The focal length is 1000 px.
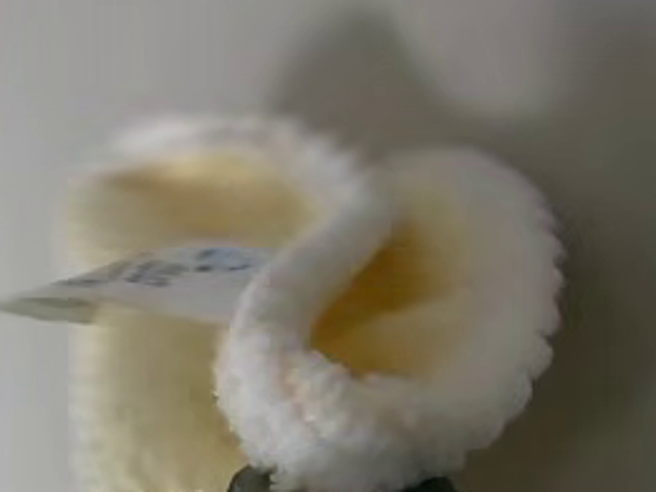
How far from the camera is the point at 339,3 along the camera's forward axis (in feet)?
0.640

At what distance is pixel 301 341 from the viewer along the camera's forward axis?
0.089 m

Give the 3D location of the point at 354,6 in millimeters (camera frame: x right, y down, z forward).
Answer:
(4, -43, 190)

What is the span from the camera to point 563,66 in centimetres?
13.6

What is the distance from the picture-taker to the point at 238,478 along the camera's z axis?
8.0cm

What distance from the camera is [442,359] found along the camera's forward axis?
9.4 centimetres

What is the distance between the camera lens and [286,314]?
91mm

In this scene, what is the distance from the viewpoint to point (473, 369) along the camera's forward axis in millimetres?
92

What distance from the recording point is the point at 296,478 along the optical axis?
7.7cm

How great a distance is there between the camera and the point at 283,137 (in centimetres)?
13.7
